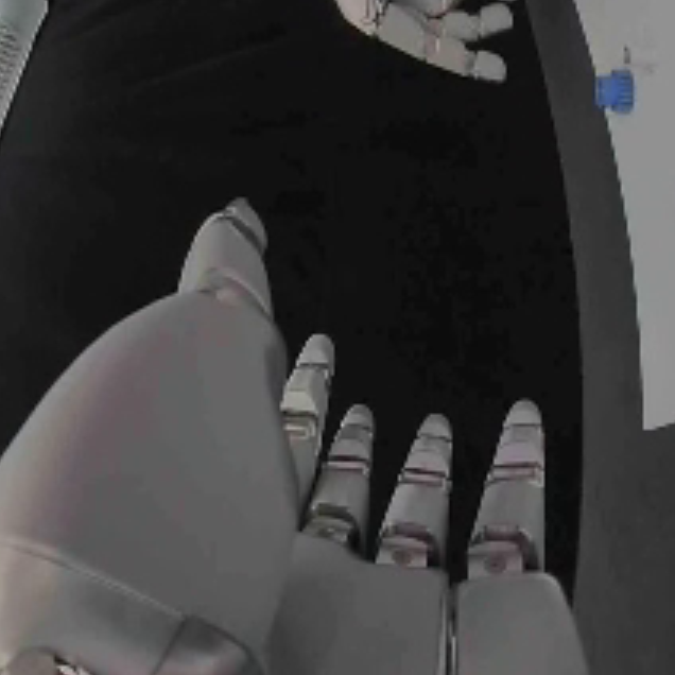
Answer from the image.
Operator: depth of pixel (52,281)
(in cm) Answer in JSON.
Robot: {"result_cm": 75.4}
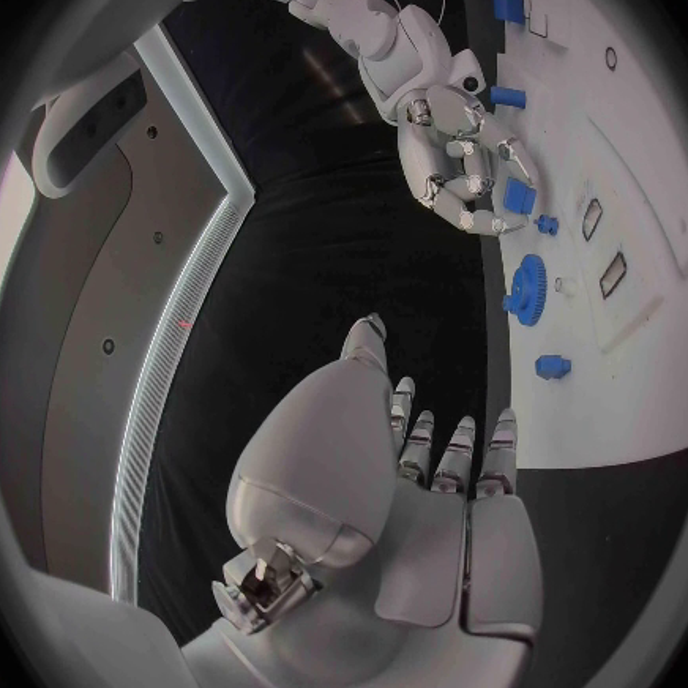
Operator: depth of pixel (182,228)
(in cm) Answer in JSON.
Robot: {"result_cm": 103.2}
